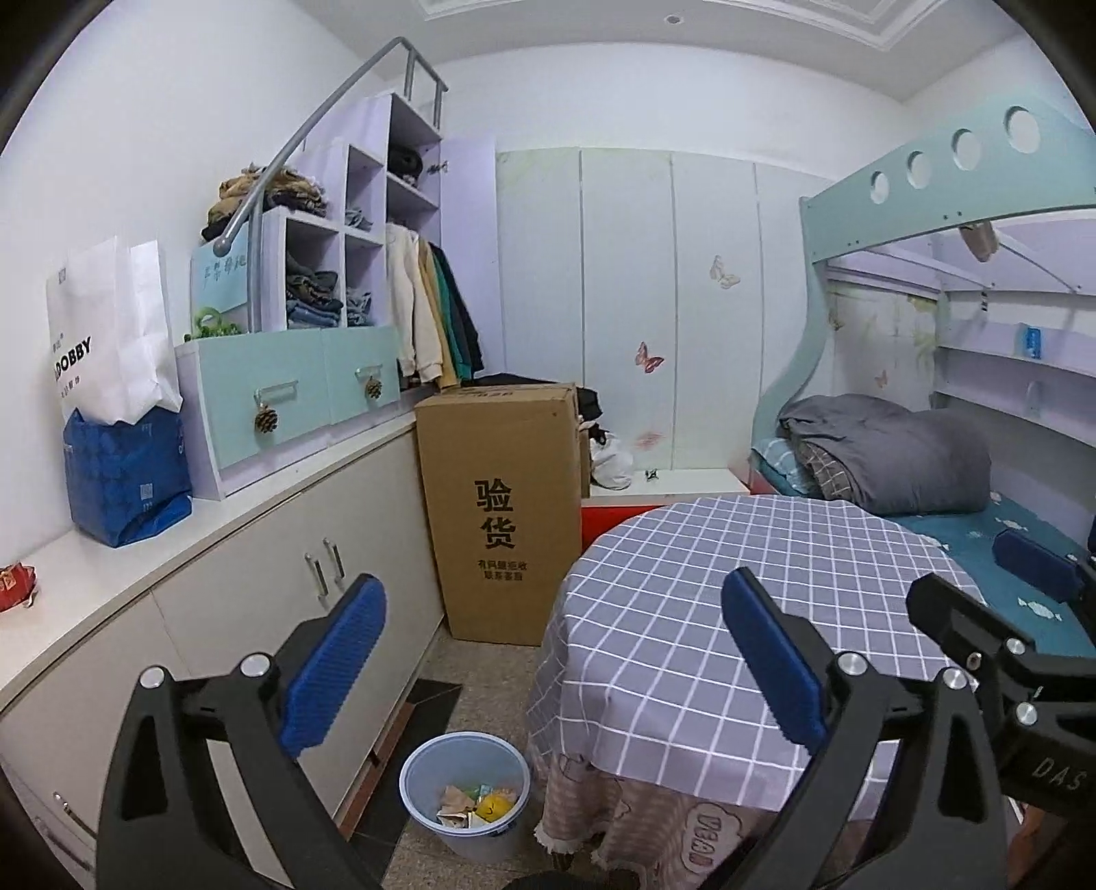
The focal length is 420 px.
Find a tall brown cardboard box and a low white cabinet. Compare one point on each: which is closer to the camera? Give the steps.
Tall brown cardboard box: at (507, 506), depth ≈ 119.9 cm
Low white cabinet: at (273, 548), depth ≈ 61.2 cm
Depths: 61.2 < 119.9
Answer: low white cabinet
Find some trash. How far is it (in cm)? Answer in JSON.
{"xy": [475, 802], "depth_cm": 68.3}
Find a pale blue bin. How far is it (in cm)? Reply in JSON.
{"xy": [425, 753], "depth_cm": 66.4}
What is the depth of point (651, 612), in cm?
42.1
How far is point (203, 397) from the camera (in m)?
0.55
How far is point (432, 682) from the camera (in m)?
1.15
